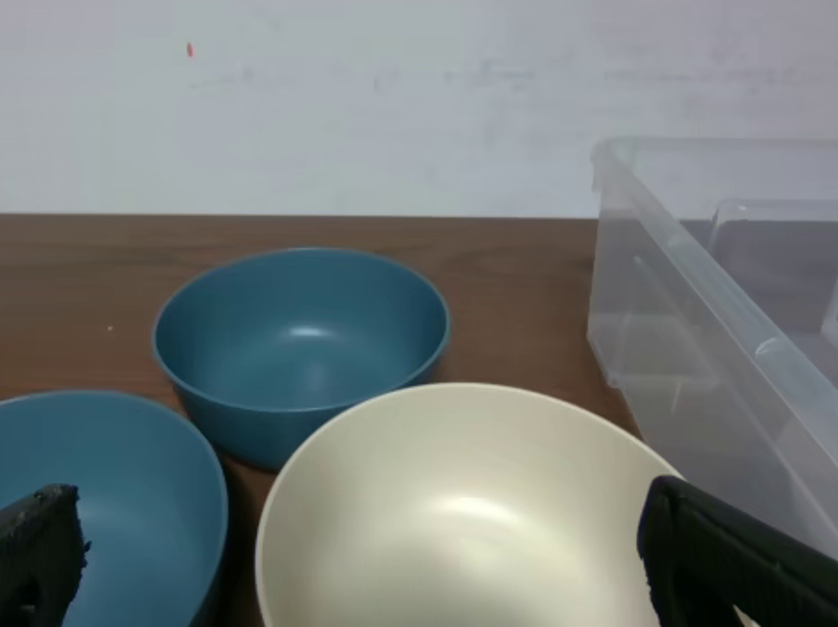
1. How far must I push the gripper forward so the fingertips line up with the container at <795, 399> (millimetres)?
68 mm
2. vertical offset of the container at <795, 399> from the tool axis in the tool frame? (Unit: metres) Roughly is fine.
0.03 m down
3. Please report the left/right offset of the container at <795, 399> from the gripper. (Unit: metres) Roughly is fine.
0.13 m to the right
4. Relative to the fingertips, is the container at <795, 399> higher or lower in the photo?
higher
